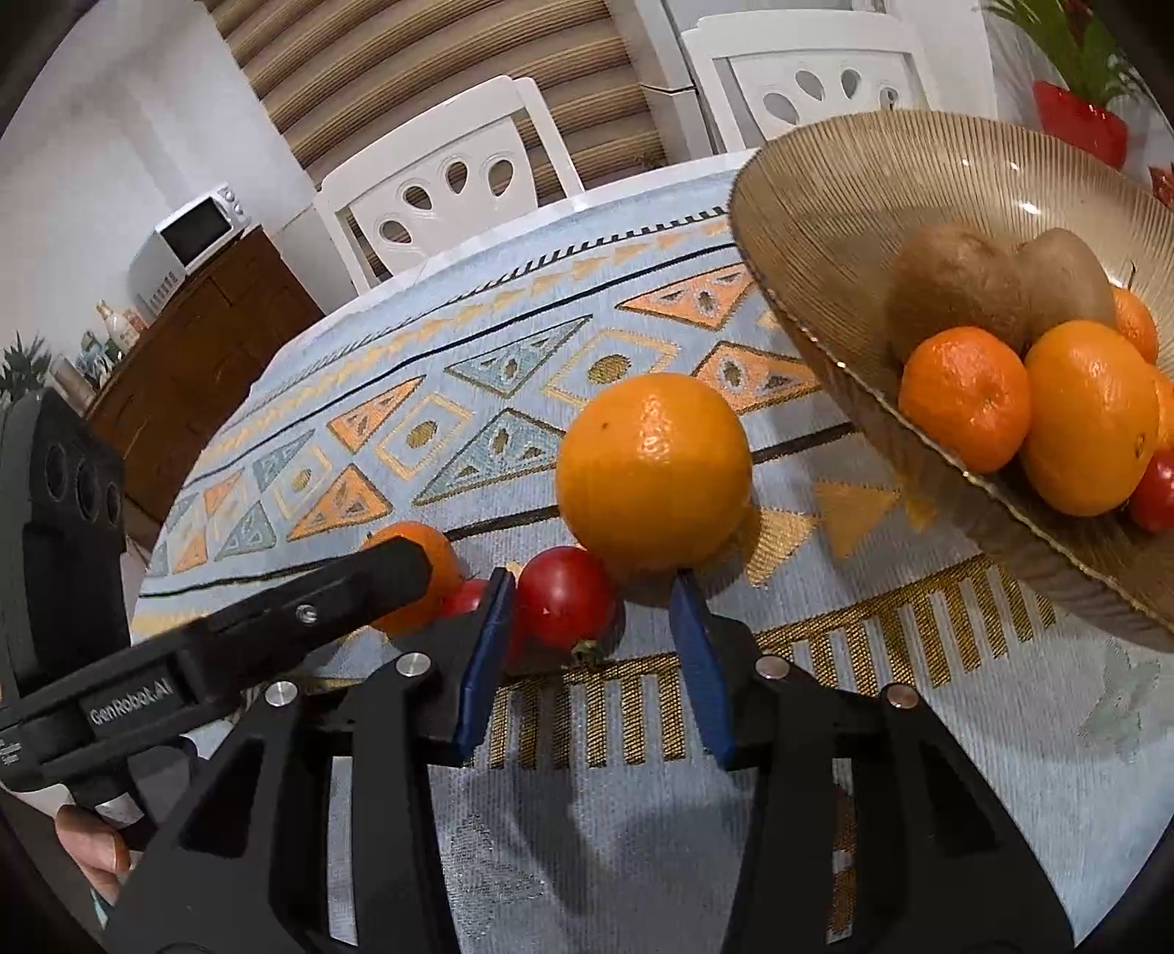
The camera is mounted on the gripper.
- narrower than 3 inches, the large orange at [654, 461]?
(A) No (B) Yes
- B
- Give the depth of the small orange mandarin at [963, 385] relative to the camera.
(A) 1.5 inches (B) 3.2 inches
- B
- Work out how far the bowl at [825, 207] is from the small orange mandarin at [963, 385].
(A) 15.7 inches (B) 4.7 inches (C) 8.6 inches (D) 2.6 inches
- B
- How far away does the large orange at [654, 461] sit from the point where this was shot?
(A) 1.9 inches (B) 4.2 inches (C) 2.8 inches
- B
